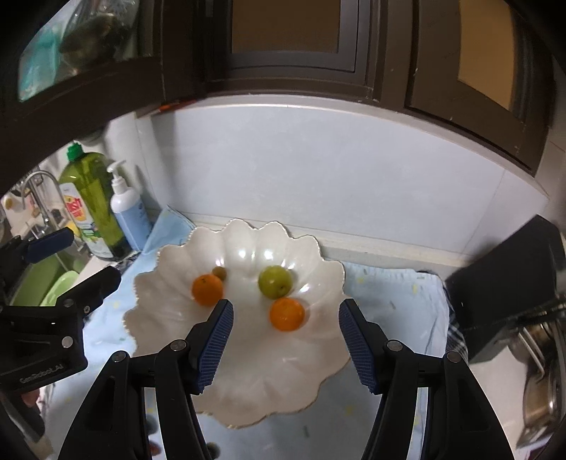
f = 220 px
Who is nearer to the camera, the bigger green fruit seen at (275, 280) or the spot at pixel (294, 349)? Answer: the spot at pixel (294, 349)
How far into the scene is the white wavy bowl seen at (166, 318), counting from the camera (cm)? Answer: 26.2cm
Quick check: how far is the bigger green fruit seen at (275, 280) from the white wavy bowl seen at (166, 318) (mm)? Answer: 167mm
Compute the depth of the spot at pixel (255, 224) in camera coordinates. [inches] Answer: 14.3in
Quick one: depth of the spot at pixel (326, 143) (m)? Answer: 0.251m
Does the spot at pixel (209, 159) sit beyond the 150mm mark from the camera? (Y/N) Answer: Y
